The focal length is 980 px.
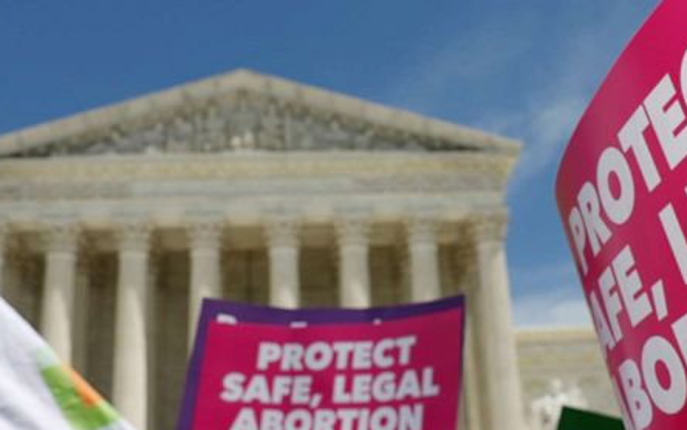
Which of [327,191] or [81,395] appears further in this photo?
[327,191]

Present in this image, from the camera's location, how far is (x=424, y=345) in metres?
5.55

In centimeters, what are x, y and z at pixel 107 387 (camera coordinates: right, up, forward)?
(-903, -667, 3872)

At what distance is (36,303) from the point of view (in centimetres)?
3964

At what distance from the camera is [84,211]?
1469 inches

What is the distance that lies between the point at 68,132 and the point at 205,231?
6.69m

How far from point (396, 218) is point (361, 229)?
1.43m

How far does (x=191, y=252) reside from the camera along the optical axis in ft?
125

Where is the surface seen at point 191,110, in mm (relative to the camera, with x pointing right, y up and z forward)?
(-5870, 4046, 38975)

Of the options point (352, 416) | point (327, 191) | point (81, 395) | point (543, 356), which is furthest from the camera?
point (543, 356)

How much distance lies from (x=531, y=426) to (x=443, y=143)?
16.2 metres

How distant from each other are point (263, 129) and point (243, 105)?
131 centimetres

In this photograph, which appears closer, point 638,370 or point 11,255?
point 638,370

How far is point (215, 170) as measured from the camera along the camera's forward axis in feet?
124

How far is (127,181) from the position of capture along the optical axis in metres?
37.6

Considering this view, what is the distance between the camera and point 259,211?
37.2 metres

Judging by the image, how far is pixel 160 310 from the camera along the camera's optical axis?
40.7 m

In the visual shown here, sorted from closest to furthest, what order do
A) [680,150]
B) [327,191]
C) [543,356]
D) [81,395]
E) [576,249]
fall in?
[680,150] < [576,249] < [81,395] < [327,191] < [543,356]

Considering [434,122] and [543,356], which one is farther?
[543,356]

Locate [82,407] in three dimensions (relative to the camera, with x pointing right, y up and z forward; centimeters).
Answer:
(-106, -79, 411)

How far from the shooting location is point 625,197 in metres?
2.02

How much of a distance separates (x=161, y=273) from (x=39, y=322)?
5139 millimetres

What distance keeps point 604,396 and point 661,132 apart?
151 ft
